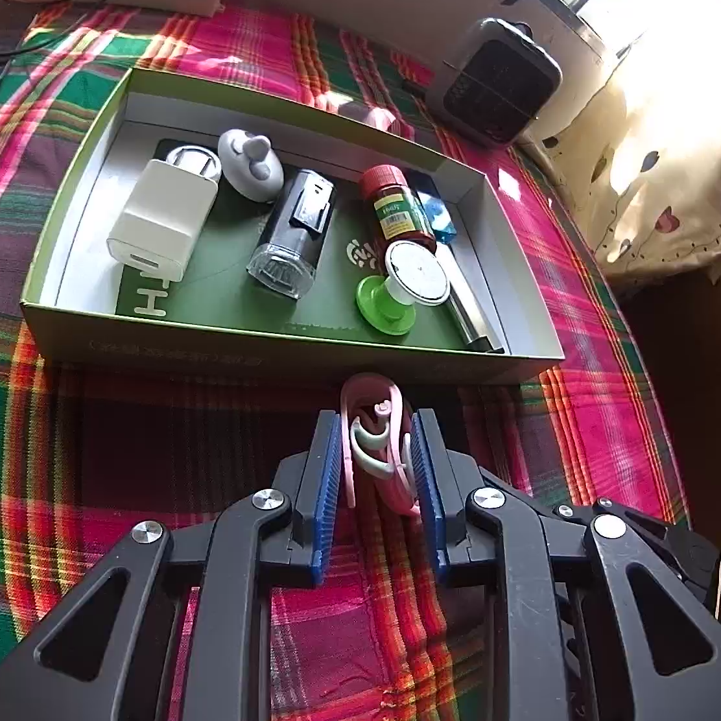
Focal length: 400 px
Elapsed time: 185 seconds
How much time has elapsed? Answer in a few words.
185 seconds
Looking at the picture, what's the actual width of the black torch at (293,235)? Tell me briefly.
The physical width of the black torch at (293,235) comes out to 2.5 centimeters.
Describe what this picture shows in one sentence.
A gripper with blue-lined jaws holds a pink and pale green plastic item over a colourful plaid cloth, in front of a shallow green box containing several small objects.
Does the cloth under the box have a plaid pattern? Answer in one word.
Yes
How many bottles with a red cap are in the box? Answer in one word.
One
